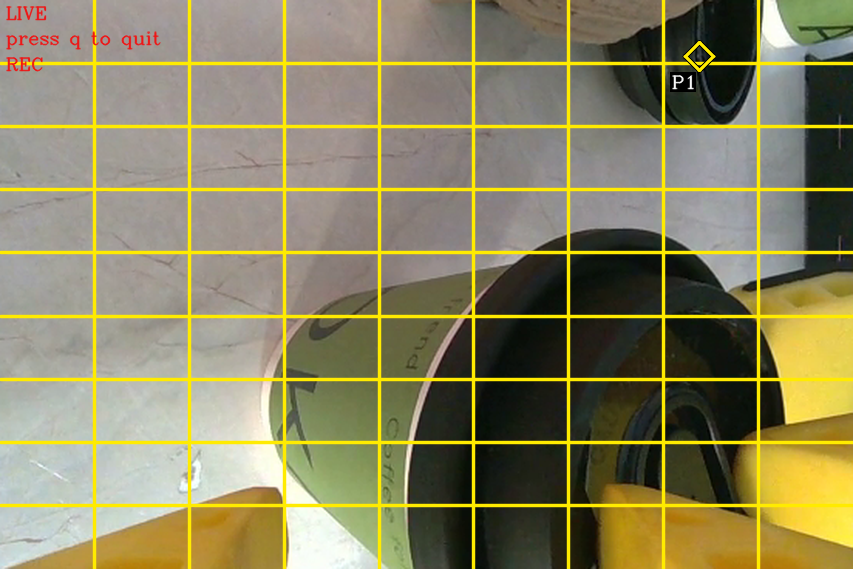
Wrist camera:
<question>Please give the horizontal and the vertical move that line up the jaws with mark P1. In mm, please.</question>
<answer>Right: 108 mm, up: 50 mm</answer>
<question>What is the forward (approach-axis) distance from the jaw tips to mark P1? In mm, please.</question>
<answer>~195 mm</answer>
